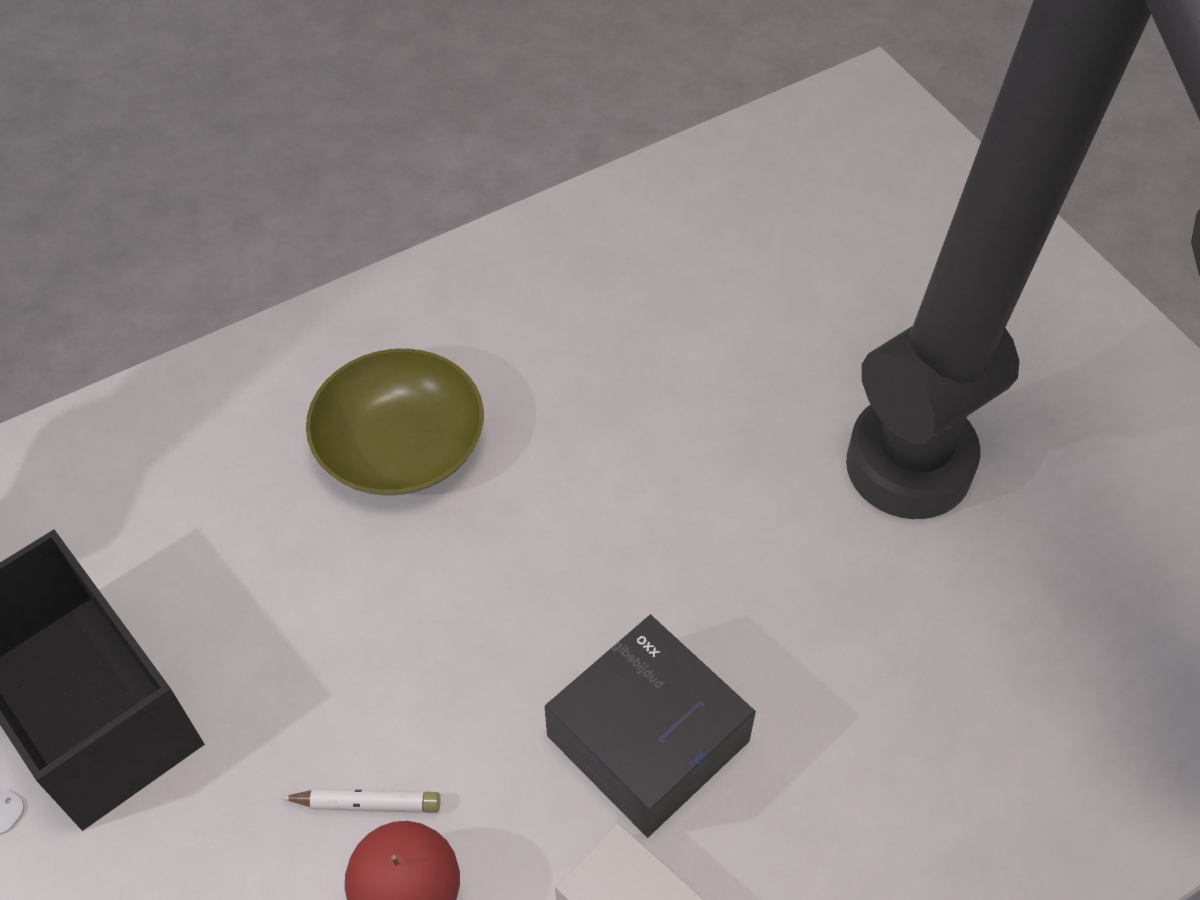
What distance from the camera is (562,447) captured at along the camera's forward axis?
1.02 meters

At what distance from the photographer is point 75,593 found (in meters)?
0.93

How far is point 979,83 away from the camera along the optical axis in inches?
96.29

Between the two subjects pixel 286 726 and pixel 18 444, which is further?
pixel 18 444

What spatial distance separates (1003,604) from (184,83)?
195.1 centimetres

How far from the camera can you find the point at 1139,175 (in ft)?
7.61

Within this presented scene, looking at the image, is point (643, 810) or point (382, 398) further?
point (382, 398)

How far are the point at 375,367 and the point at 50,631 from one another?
28.6cm

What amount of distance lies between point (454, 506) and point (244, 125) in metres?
1.60

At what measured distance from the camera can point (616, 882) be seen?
814 millimetres

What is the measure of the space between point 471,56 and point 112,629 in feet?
5.76

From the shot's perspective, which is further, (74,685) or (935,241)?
(935,241)

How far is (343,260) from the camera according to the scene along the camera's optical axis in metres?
2.22

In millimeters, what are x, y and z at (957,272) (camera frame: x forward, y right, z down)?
(800, 202, -101)

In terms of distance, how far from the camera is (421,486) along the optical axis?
964mm

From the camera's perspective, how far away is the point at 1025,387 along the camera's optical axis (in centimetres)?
104.7

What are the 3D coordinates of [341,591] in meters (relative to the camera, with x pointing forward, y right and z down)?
(0.954, -0.174, 0.095)
